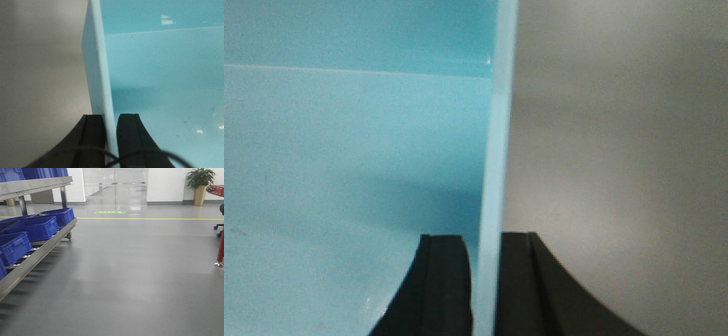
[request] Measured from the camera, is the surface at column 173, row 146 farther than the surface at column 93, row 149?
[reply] yes
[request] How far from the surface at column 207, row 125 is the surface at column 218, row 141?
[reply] 21 mm
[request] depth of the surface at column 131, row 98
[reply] 201 mm
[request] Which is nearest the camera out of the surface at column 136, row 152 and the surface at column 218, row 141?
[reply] the surface at column 136, row 152
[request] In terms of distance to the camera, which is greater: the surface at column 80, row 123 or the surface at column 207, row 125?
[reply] the surface at column 207, row 125
